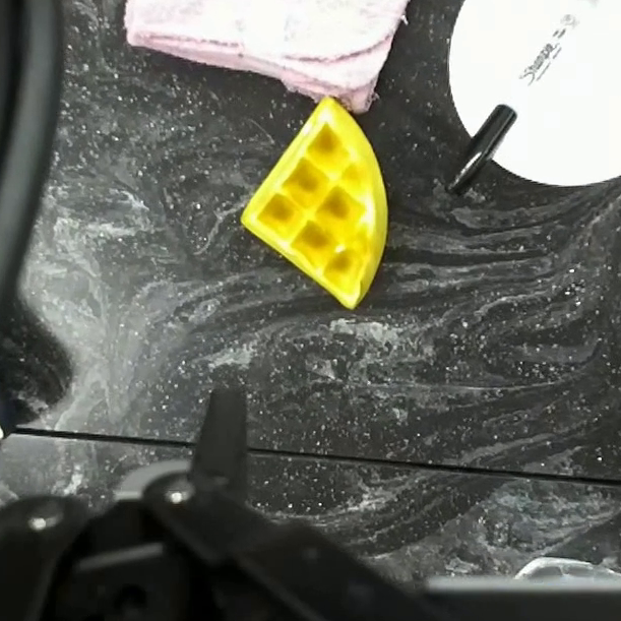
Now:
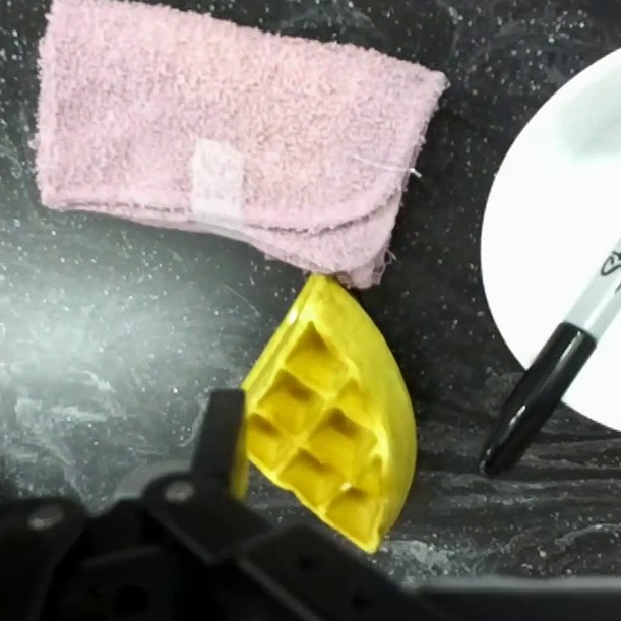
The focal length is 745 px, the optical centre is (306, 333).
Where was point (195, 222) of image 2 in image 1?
[243, 56]
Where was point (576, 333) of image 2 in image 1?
[508, 111]
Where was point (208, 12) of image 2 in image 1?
out of view
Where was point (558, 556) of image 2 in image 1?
[476, 325]
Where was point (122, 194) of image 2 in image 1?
[193, 31]
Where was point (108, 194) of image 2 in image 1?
[182, 30]
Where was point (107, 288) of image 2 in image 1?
[154, 121]
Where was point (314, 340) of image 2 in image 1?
[325, 137]
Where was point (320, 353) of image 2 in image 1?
[326, 148]
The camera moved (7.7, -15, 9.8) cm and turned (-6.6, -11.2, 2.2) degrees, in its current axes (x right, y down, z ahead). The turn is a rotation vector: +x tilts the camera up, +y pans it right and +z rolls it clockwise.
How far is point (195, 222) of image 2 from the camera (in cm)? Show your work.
Same point in image 1: (243, 56)
Lens distortion: small
Corrected for the turn = (243, 56) rotated by (6.6, 11.2, -2.2) degrees = (377, -47)
Disparity in y = -47 − 222 = -269 px
Pixels from centre = -47 − 333 = -380 px
Depth = (focal length × move down − pixels from centre × move ahead) / disparity = (745 × (-15) − (-380) × 9.8) / (-269) = (-11175 − (-3724)) / (-269) = -7451 / (-269) = 27.7 cm
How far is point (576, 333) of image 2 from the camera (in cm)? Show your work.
Same point in image 1: (508, 111)
Lens distortion: small
Corrected for the turn = (508, 111) rotated by (6.6, 11.2, -2.2) degrees = (677, -20)
Disparity in y = -20 − 333 = -353 px
Pixels from centre = -20 − 333 = -353 px
Depth = (focal length × move down − pixels from centre × move ahead) / disparity = (745 × (-15) − (-353) × 9.8) / (-353) = (-11175 − (-3459.4)) / (-353) = -7715.6 / (-353) = 21.9 cm
